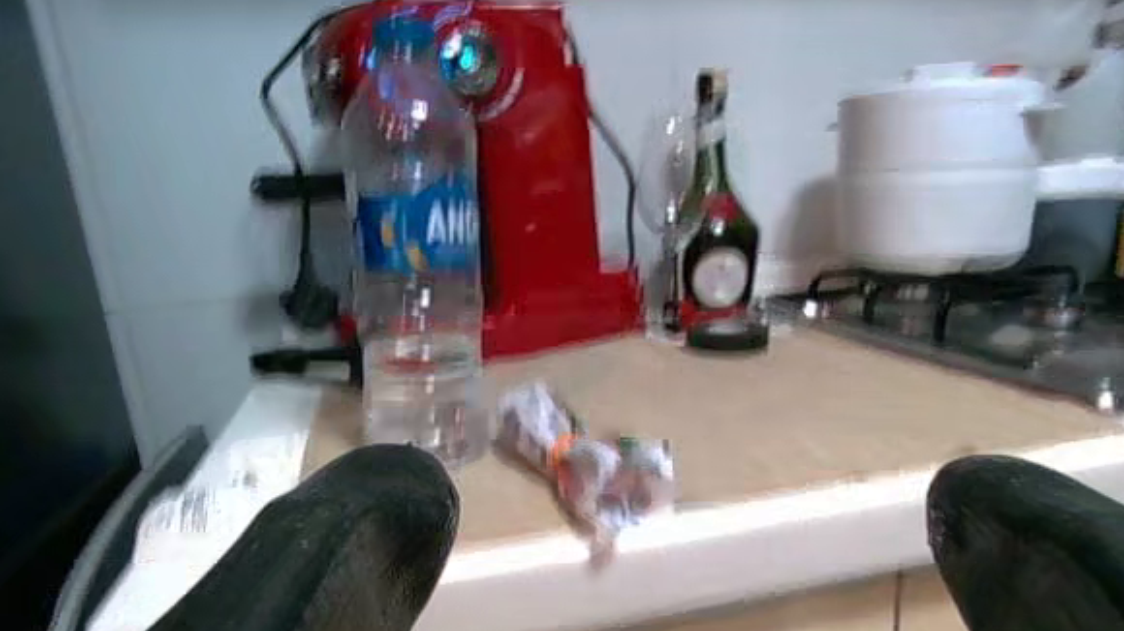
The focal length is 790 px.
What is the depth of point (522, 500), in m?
0.36
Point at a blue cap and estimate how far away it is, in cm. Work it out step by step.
Pixel: (398, 31)
Endpoints: (373, 33), (433, 33)
Size in the image = 433 - 373 = 60 px
Real size ≈ 4.2 cm
Distance from the camera = focal length · real size / size in the image = 790 · 4.2 / 60 = 55.3 cm
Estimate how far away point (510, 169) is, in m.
0.61
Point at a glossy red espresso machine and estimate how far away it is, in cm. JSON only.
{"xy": [510, 60], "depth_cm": 58.7}
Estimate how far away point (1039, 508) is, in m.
0.08
